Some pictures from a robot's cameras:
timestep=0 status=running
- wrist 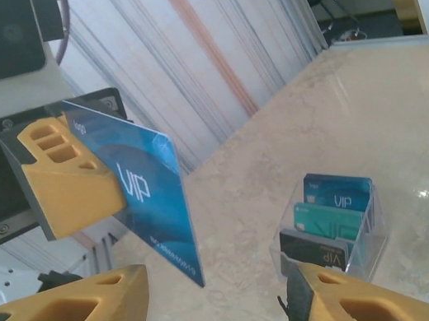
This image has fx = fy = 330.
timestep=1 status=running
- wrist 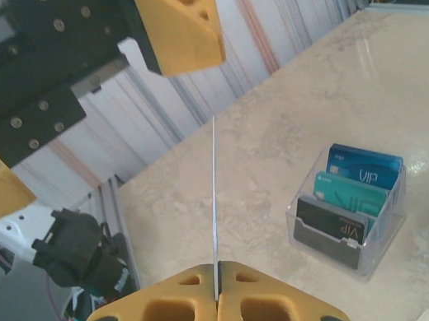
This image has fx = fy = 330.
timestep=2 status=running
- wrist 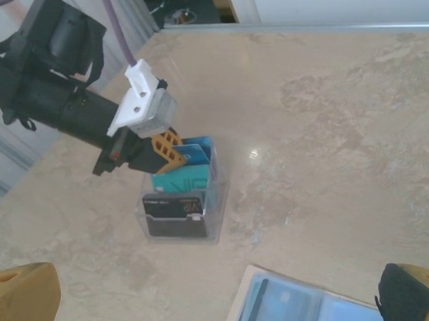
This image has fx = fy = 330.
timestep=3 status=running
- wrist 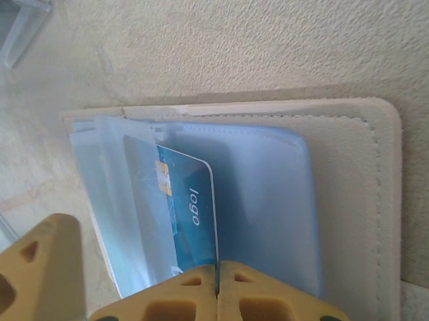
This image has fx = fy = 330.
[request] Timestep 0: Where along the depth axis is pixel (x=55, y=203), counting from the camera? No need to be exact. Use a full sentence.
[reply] Pixel (x=55, y=203) has a depth from the camera of 13 centimeters.
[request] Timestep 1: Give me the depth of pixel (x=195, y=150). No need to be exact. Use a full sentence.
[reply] Looking through the camera, pixel (x=195, y=150) is about 69 centimeters away.
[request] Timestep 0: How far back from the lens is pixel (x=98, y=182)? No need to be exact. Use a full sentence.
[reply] Pixel (x=98, y=182) sits 12 centimeters from the camera.
